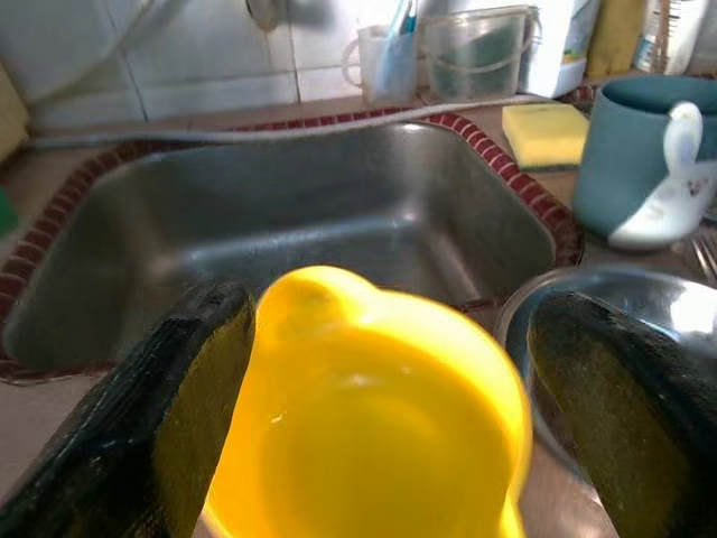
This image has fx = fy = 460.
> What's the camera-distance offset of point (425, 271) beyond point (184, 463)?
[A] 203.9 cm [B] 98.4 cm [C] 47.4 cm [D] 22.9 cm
C
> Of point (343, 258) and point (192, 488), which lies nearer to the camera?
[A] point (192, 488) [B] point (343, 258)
A
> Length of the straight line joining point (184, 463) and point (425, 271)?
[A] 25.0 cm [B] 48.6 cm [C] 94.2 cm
B
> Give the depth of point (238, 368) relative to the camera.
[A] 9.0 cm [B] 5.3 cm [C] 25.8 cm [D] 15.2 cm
A
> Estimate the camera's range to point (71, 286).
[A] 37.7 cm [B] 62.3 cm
A
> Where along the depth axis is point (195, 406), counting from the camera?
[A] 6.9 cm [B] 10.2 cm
A
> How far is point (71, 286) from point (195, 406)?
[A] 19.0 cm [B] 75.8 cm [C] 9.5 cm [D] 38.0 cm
D
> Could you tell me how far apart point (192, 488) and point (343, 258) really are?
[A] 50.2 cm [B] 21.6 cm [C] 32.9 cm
A
